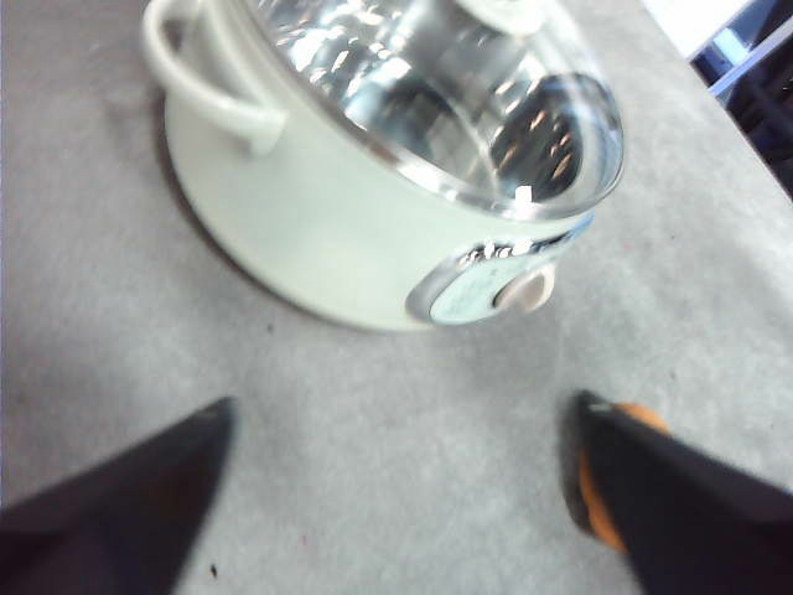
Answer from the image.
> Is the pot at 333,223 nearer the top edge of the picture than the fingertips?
yes
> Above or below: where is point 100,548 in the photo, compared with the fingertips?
below
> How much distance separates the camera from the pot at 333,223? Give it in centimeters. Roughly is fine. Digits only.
25
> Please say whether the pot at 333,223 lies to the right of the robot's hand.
no
